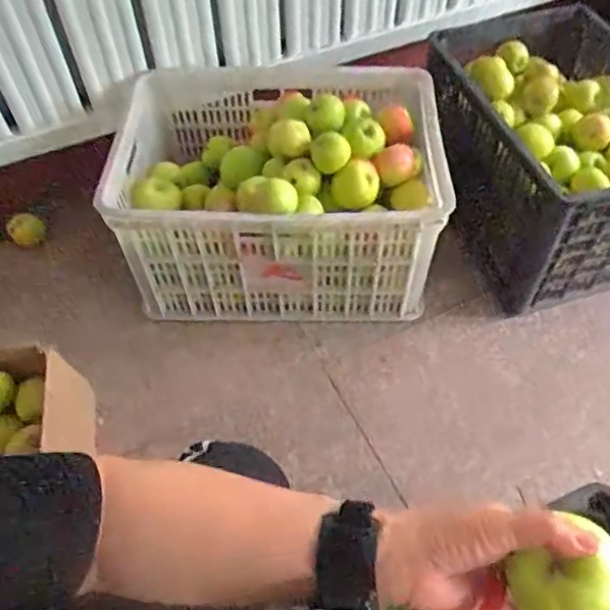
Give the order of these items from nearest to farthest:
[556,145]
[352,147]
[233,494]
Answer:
[233,494] < [352,147] < [556,145]

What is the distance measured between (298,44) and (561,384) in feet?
2.760

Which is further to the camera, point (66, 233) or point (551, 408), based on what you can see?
point (66, 233)

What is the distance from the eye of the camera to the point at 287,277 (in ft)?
3.285

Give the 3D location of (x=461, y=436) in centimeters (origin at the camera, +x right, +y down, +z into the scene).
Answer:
(25.7, 21.5, 95.3)

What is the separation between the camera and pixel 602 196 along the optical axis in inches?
34.74

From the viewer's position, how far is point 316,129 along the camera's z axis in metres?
0.986

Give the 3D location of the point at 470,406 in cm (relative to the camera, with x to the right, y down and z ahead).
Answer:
(27.3, 16.7, 95.6)

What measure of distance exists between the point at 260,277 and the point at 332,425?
0.938 feet

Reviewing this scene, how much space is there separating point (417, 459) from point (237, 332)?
39.4 cm

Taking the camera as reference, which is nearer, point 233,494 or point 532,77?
point 233,494

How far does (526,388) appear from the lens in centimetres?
97.5

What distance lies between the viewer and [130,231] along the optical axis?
923 millimetres

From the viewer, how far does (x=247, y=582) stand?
0.378 metres

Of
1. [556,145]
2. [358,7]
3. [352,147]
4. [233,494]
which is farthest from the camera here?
[358,7]

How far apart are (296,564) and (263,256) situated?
2.082ft

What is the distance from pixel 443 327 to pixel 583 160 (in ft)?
1.232

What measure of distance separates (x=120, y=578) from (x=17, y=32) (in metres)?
1.051

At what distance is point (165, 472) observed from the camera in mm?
391

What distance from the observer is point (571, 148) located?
100.1 cm

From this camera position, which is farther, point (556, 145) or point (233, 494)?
point (556, 145)

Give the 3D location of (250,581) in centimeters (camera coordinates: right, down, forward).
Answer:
(-3.6, 18.0, 37.8)

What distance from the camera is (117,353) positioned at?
3.693 ft
